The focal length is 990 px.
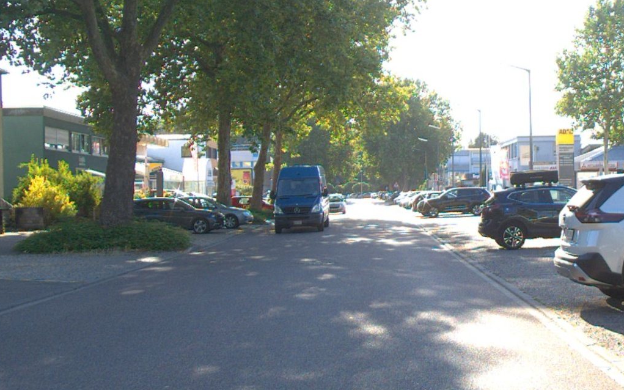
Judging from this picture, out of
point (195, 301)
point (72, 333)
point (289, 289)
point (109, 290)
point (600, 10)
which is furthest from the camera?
point (600, 10)

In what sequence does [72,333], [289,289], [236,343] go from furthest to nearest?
[289,289]
[72,333]
[236,343]

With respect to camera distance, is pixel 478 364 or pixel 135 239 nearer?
pixel 478 364

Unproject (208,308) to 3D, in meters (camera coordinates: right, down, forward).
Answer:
(-1.26, 1.33, 12.32)

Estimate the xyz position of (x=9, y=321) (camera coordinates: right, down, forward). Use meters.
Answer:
(-3.49, 1.40, 11.82)

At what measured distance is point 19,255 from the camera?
2557cm

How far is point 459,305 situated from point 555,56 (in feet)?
202

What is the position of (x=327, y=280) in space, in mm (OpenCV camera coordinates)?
(255, 1349, 16354)

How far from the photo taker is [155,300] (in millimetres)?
13600

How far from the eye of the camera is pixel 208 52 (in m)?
55.6

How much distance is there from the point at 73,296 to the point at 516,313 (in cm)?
688

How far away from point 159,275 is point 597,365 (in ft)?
39.7

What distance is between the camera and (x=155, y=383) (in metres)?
7.26

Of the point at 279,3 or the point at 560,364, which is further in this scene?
the point at 279,3

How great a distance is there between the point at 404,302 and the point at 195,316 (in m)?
2.88

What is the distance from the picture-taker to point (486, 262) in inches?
815

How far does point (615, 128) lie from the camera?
68776 mm

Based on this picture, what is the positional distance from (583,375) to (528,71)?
52.3 meters

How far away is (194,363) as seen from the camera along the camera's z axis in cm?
811

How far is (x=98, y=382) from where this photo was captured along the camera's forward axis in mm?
7420

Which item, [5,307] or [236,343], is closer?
[236,343]

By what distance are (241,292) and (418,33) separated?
125 ft

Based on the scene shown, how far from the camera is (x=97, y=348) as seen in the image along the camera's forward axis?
365 inches
